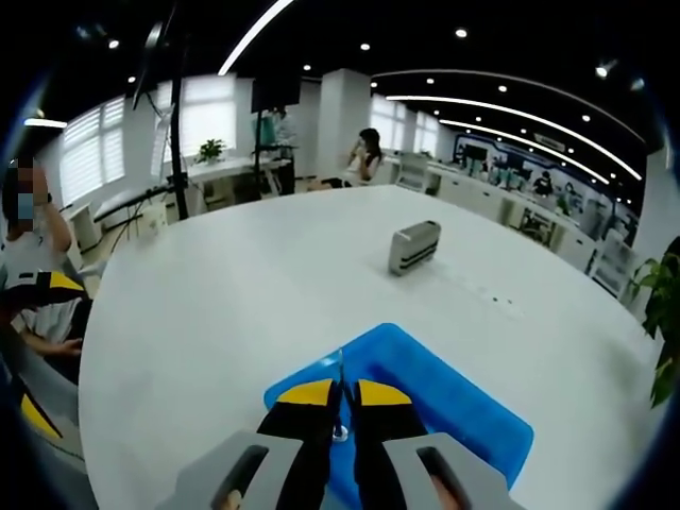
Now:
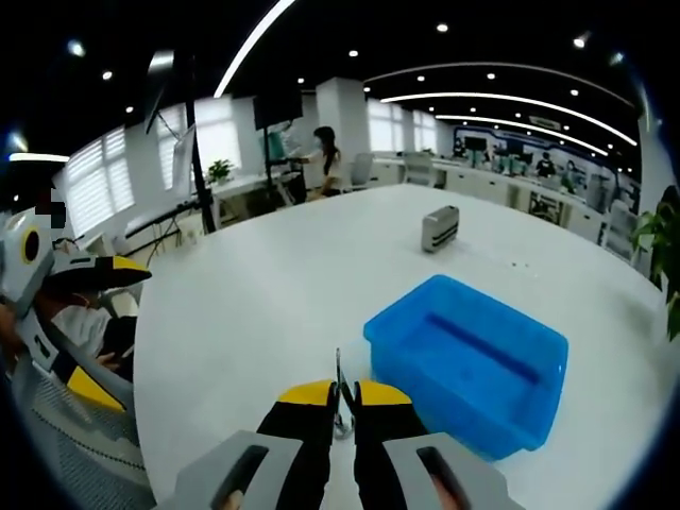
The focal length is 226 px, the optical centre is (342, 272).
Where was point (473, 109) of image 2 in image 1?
[478, 119]
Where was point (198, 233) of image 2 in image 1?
[160, 223]
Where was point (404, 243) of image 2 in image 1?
[369, 260]
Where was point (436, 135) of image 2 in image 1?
[437, 139]
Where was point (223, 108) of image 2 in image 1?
[225, 87]
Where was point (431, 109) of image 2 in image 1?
[436, 113]
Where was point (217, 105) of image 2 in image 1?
[219, 83]
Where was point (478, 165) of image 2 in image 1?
[475, 174]
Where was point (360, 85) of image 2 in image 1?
[367, 80]
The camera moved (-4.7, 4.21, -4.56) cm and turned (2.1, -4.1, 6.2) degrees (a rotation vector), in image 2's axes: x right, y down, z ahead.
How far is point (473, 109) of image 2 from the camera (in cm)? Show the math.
Match in image 1: (478, 119)
Lens distortion: too large to triangulate
Depth by eye ≈ 399.6 cm
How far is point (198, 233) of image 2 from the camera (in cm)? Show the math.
Match in image 1: (160, 223)
Lens distortion: too large to triangulate
Depth by eye ≈ 48.8 cm
